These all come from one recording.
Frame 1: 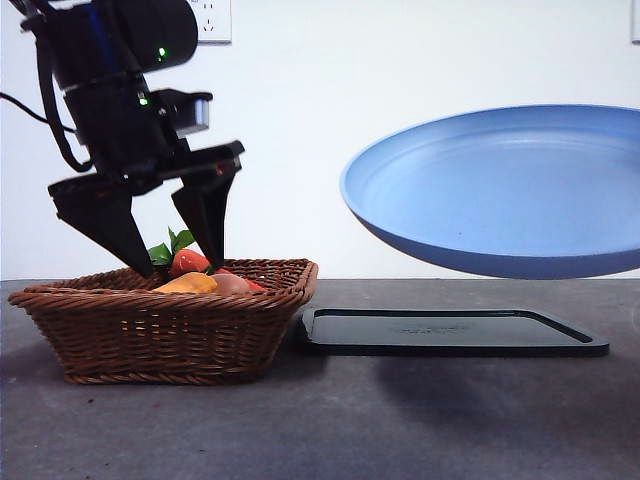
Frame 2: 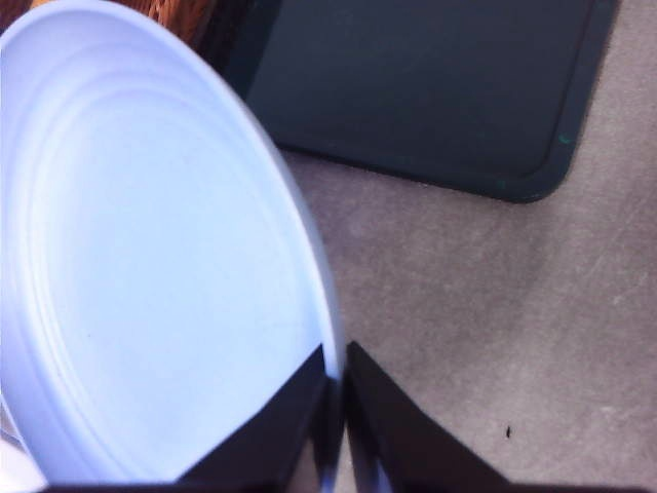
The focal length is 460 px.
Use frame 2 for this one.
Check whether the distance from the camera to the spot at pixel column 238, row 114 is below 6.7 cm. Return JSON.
{"result": false}
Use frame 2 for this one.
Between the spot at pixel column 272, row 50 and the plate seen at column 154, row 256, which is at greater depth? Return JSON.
{"result": "spot at pixel column 272, row 50"}
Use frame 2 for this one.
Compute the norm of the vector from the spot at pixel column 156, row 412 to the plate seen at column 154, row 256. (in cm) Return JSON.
{"result_cm": 5.8}
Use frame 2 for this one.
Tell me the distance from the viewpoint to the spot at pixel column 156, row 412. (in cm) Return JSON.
{"result_cm": 16.9}
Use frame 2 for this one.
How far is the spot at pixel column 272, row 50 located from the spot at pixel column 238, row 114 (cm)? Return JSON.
{"result_cm": 27.2}
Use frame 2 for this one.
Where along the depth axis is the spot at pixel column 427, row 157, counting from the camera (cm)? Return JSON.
{"result_cm": 29.0}
